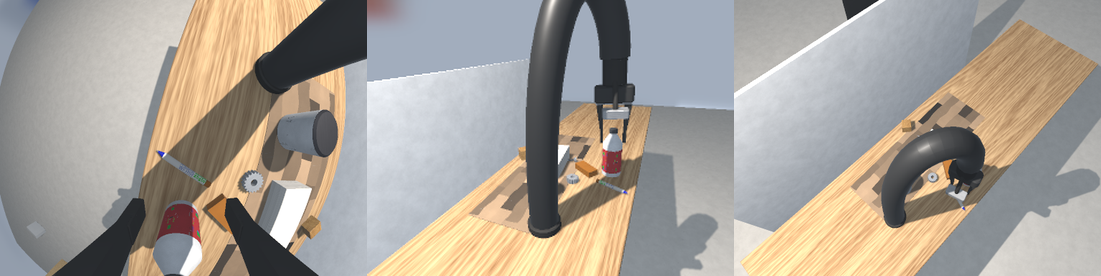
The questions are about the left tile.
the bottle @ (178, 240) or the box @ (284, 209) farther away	the box
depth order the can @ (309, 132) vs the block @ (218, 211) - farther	the block
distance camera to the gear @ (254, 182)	0.26 metres
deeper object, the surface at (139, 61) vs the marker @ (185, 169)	the surface at (139, 61)
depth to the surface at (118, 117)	1.14 metres
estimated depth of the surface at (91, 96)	1.14 metres
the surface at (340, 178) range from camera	0.39 metres
